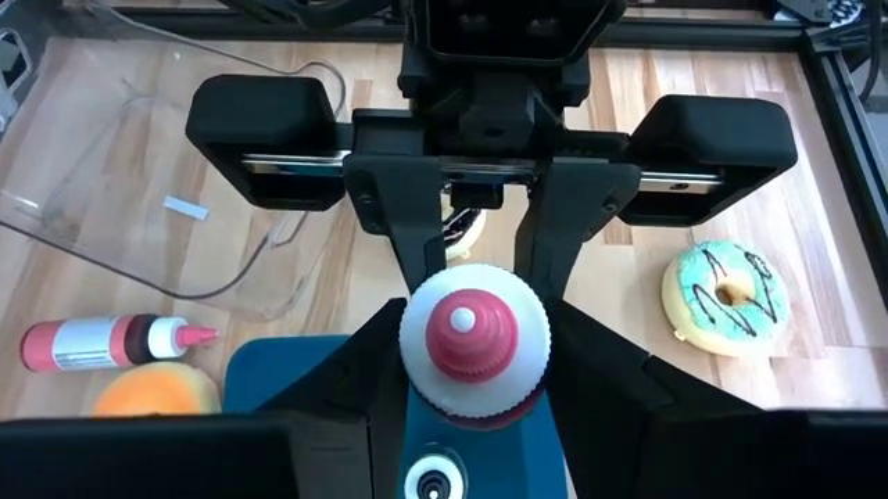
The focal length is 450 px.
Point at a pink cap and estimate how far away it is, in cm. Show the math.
Position in the image: (473, 326)
Opposite edges: (471, 289), (471, 381)
Size in pixels = 381 − 289 = 92 px
Real size ≈ 1.6 cm
Depth = focal length × real size ÷ size in pixels = 450 × 1.6 ÷ 92 = 7.8 cm
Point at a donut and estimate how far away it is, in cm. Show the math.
Position in the image: (726, 302)
Opposite edges: (726, 241), (726, 355)
Size in pixels = 355 − 241 = 114 px
Real size ≈ 8.0 cm
Depth = focal length × real size ÷ size in pixels = 450 × 8.0 ÷ 114 = 31.6 cm
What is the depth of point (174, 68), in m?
0.419
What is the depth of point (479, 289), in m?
0.081
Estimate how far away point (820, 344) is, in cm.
32.4
